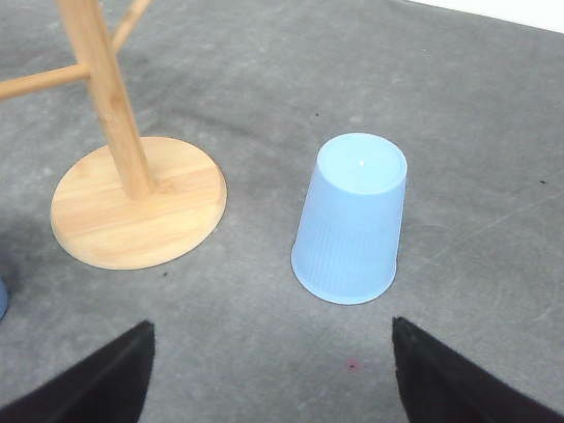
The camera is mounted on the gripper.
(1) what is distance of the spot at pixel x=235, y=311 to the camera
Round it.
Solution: 35 centimetres
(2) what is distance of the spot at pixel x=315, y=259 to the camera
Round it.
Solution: 33 centimetres
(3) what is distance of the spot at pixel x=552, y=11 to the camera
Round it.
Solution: 60 centimetres
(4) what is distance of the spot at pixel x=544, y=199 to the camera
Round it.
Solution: 42 centimetres
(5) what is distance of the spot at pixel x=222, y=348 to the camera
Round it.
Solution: 33 centimetres
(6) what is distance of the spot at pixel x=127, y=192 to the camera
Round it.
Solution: 40 centimetres
